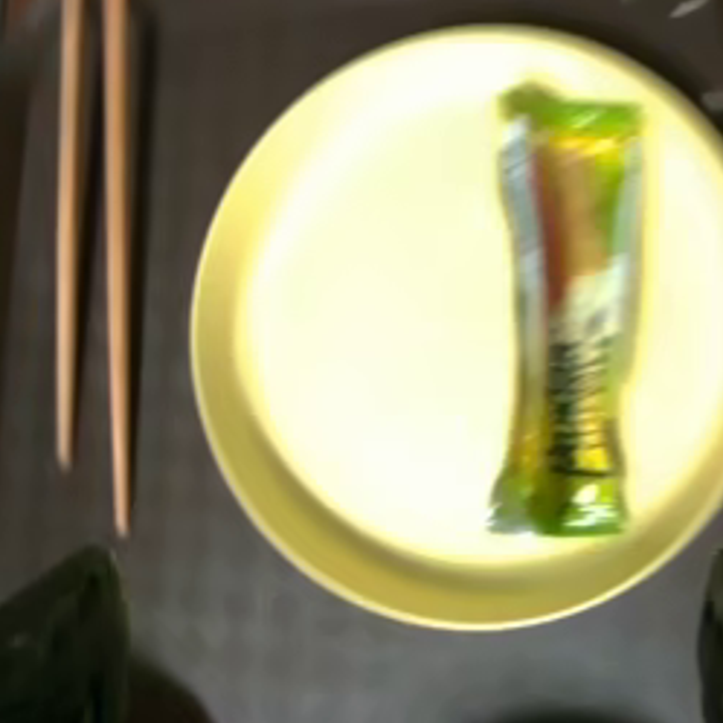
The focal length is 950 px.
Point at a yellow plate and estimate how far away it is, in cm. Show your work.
Position in the image: (355, 277)
Endpoints: (486, 27), (486, 628)
Apparent size = 628 - 27 = 601 px
Real size ≈ 18.9 cm
Distance from the camera = focal length × real size / apparent size = 950 × 18.9 / 601 = 29.9 cm
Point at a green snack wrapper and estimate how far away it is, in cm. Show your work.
Position in the image: (567, 140)
Endpoints: (559, 532), (571, 100)
Apparent size = √((571 - 559)² + (532 - 100)²) = 432 px
Real size ≈ 13.3 cm
Distance from the camera = focal length × real size / apparent size = 950 × 13.3 / 432 = 29.2 cm
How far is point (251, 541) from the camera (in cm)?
32.9
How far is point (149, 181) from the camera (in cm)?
35.8
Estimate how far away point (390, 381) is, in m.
0.317
